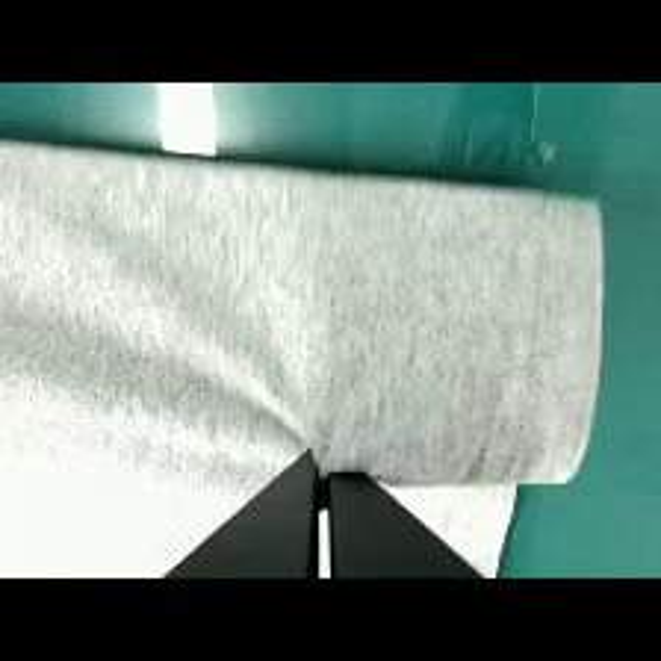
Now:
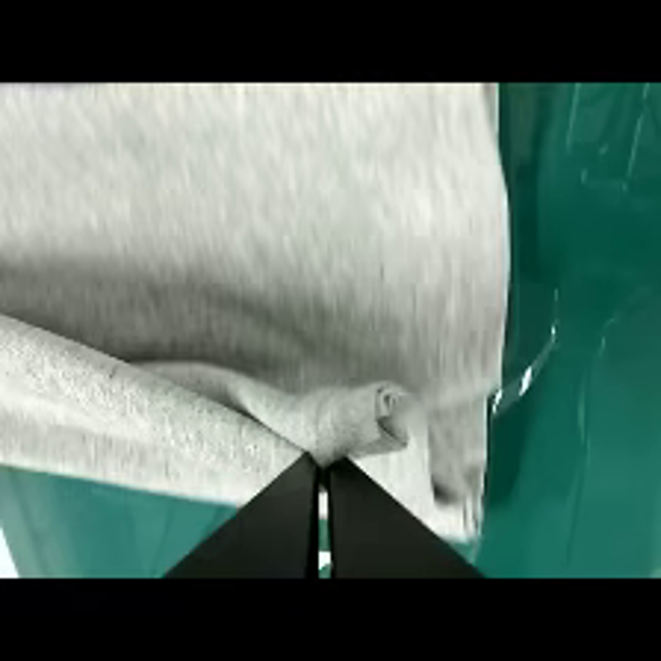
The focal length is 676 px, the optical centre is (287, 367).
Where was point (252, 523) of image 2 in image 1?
on the gripper
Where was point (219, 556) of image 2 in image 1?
on the gripper
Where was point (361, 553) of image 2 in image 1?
on the gripper
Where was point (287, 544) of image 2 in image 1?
on the gripper
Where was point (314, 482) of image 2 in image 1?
on the gripper
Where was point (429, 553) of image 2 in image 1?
on the gripper
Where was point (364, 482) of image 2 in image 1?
on the gripper
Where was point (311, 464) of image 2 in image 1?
on the gripper
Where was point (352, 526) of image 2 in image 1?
on the gripper
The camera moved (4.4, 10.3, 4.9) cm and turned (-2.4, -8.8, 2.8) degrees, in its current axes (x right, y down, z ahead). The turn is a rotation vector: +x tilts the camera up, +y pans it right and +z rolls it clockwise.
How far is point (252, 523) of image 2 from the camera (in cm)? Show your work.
Same point in image 1: it moves with the camera, so can't triangulate
Estimated depth ~ 12.3 cm
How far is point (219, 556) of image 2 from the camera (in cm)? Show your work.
Same point in image 1: it moves with the camera, so can't triangulate
Estimated depth ~ 11.0 cm
